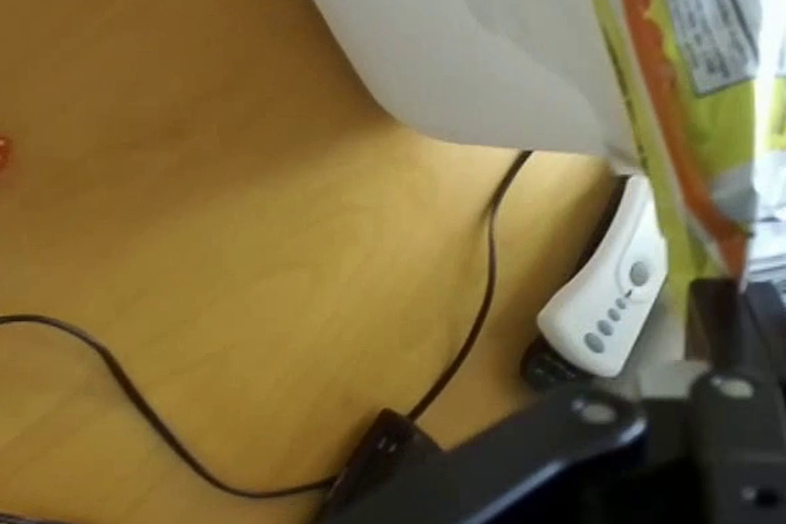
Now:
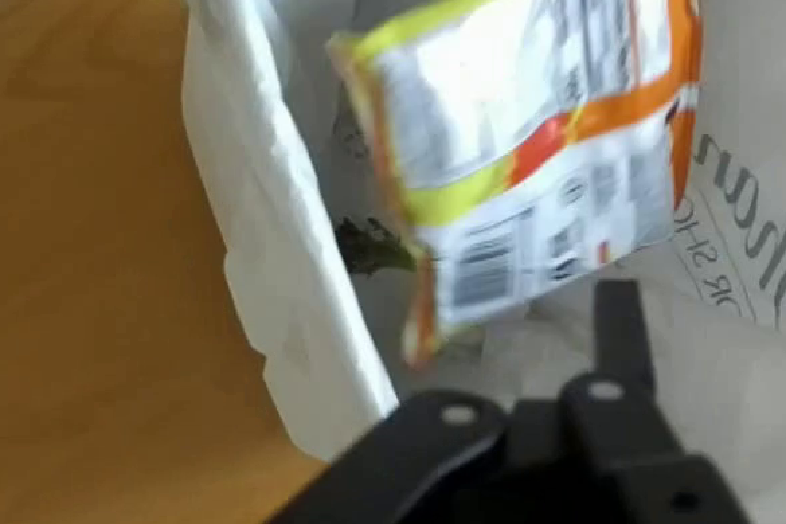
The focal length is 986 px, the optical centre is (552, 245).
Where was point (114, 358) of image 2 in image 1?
[199, 67]
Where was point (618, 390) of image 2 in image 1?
on the gripper
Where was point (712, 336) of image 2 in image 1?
out of view
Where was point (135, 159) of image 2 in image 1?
out of view
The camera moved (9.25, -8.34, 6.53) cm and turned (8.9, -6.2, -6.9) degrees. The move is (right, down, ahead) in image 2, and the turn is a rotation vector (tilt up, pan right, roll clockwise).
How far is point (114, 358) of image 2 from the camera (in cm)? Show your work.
Same point in image 1: (199, 67)
Lens distortion: small
Without the rotation = (199, 67) rotated by (-8.9, 6.2, 6.9) degrees = (334, 192)
Shift in x = 334 - 114 = 220 px
Pixels from centre = 334 - 552 = -218 px
Depth = (focal length × move right - pixels from centre × move ahead) / shift = (986 × 9.25 - (-218) × 6.53) / 220 = (9120.5 - (-1423.54)) / 220 = 10544.04 / 220 = 47.9 cm
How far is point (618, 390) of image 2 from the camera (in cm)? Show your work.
Same point in image 1: it moves with the camera, so can't triangulate
Depth by eye ≈ 12.5 cm
